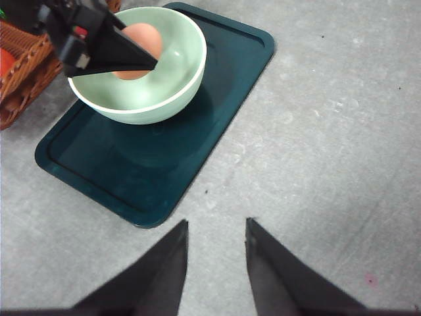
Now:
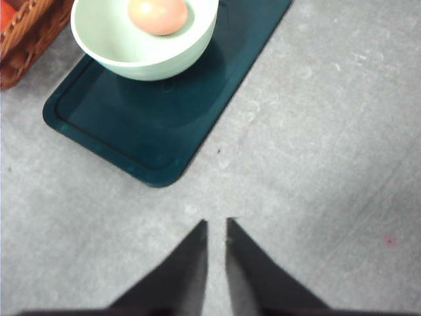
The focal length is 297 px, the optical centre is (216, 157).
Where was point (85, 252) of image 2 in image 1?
[71, 296]
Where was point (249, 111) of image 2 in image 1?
[235, 153]
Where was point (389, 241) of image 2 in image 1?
[370, 281]
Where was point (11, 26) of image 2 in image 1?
[10, 74]
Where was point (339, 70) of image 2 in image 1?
[318, 116]
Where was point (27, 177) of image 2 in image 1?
[16, 218]
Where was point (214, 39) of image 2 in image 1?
[202, 87]
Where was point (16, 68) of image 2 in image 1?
[11, 111]
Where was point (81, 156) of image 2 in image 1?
[71, 197]
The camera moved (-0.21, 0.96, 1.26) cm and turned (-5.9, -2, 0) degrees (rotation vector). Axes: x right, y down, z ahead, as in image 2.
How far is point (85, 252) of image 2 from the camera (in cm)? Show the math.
In image 1: (71, 296)
Lens distortion: small
Corrected for the turn = (71, 296) rotated by (5.9, 2, 0) degrees = (89, 258)
Shift in y = 258 − 252 = 6 px, too small to triangulate
Depth ≈ 25.8 cm
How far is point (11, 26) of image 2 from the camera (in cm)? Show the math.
In image 1: (10, 74)
Lens distortion: small
Corrected for the turn = (10, 74) rotated by (5.9, 2, 0) degrees = (18, 42)
Shift in y = 42 − 26 = 16 px
Pixels from centre = 42 − 157 = -115 px
Depth = (focal length × move down − pixels from centre × move ahead) / shift = (297 × 0.96 − (-115) × 1.26) / 16 = (285.12 − (-144.9)) / 16 = 430.02 / 16 = 26.9 cm
